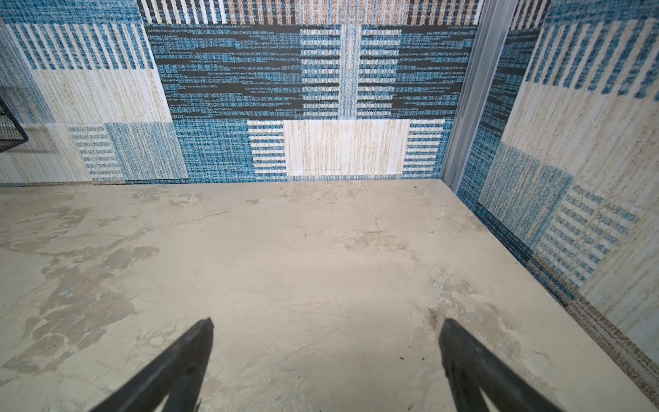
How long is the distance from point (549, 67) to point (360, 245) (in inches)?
13.03

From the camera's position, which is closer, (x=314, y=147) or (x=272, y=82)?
(x=272, y=82)

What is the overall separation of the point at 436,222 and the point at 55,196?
66.8cm

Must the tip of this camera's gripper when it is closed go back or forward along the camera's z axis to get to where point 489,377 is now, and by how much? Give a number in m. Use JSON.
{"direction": "back", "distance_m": 0.027}

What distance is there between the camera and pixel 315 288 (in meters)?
0.263

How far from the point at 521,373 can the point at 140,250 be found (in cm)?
43.7

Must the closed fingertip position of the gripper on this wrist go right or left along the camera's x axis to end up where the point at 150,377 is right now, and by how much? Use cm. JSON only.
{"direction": "left", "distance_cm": 4.8}

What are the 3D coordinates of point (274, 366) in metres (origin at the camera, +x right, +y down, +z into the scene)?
(-0.044, 0.131, 0.198)

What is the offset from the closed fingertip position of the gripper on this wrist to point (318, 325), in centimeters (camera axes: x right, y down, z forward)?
(-0.6, 6.3, 13.4)

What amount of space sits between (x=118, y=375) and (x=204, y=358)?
17.9cm

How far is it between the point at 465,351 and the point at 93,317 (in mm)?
327

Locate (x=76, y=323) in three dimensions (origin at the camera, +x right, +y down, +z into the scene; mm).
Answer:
(-246, 112, 228)

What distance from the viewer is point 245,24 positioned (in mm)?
383

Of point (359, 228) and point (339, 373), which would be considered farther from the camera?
point (359, 228)

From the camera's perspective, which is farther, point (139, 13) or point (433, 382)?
point (139, 13)

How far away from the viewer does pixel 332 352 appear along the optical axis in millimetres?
209

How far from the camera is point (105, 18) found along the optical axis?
14.55 inches

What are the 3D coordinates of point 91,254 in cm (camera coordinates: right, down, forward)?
(-30.7, 6.4, 30.3)

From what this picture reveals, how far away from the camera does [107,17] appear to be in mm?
369

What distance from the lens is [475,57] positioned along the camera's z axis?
40.8 cm

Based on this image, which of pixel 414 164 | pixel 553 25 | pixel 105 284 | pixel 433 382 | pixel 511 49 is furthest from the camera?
pixel 414 164

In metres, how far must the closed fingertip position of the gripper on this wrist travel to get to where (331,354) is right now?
0.136

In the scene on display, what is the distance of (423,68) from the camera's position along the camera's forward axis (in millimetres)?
422

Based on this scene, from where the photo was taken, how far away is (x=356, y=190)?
442 mm

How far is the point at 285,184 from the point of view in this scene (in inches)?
18.19

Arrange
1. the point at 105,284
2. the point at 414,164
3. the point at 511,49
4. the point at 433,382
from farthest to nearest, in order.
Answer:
the point at 414,164
the point at 511,49
the point at 105,284
the point at 433,382

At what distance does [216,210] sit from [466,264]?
1.247 ft
